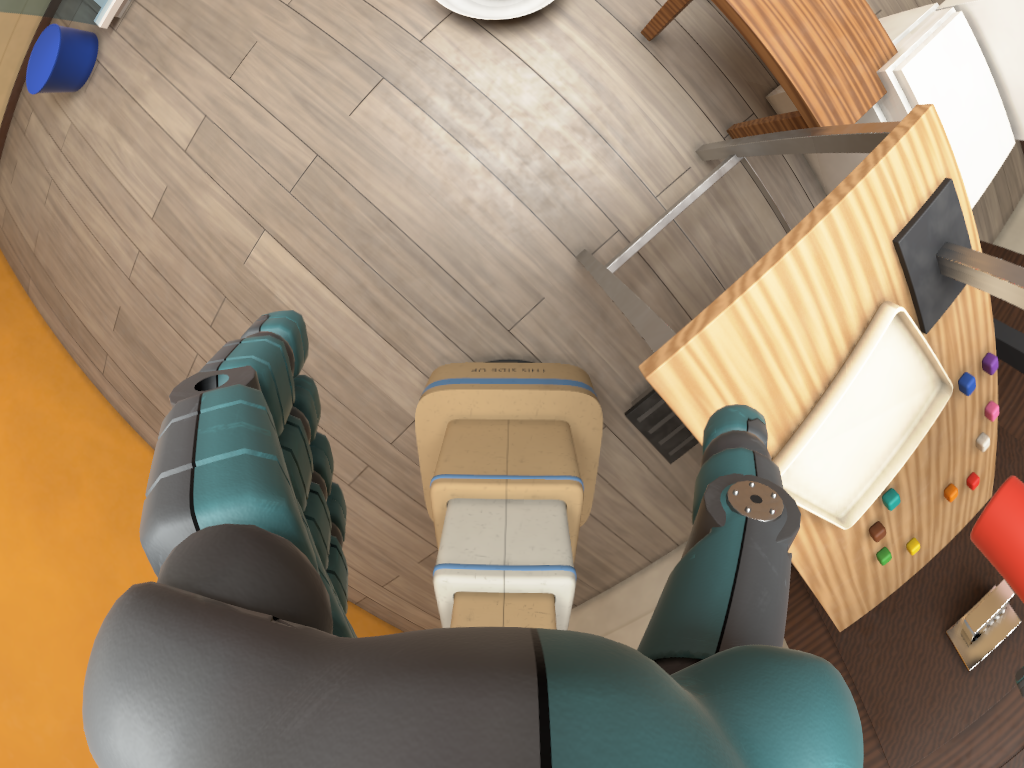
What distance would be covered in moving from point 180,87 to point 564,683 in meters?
1.667

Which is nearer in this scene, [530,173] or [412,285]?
[530,173]

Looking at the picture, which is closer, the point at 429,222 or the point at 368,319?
the point at 429,222

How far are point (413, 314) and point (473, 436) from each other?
0.410m

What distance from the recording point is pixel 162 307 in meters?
1.165

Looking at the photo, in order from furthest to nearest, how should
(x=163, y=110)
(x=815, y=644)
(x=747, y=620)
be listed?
(x=163, y=110)
(x=815, y=644)
(x=747, y=620)

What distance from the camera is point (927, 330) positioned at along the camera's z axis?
33.9 centimetres

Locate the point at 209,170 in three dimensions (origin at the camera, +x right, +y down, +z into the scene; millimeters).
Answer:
(-944, -666, 973)

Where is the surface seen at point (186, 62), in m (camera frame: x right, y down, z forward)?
(-1.050, -1.037, 0.797)

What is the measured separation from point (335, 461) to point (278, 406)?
4.785ft

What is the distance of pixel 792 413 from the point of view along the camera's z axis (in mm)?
402

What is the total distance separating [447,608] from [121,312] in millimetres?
1656

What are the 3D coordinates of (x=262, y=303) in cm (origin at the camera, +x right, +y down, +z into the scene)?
(-78.8, -25.4, 116.9)

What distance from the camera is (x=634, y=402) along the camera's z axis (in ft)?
4.214

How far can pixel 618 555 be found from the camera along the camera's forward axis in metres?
1.609

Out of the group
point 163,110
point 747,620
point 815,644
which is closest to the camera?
point 747,620

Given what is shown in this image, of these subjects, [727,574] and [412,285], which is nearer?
[727,574]

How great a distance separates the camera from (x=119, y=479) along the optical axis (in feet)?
3.992

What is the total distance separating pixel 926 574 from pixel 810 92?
3.756 ft

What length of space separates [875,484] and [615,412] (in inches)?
35.49

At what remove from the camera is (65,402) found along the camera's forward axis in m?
1.131

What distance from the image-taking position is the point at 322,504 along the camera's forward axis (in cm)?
14.2

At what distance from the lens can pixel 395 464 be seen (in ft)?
4.656
